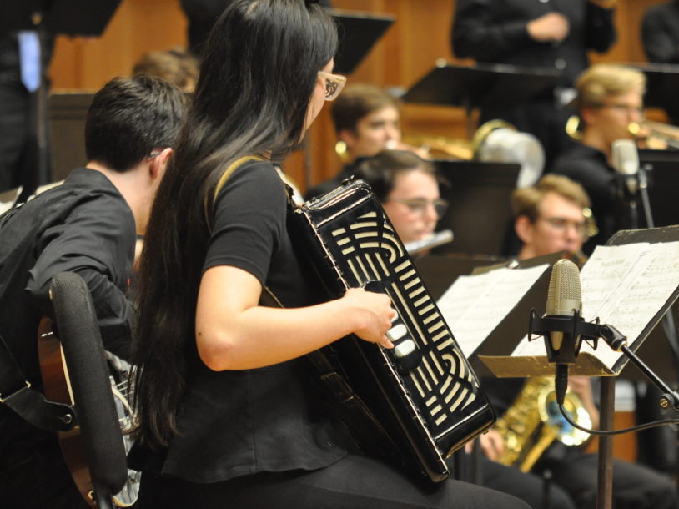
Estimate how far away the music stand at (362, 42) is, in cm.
936.7
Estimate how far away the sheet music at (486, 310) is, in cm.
515.6
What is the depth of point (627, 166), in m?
6.93
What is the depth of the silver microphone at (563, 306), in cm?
403.5
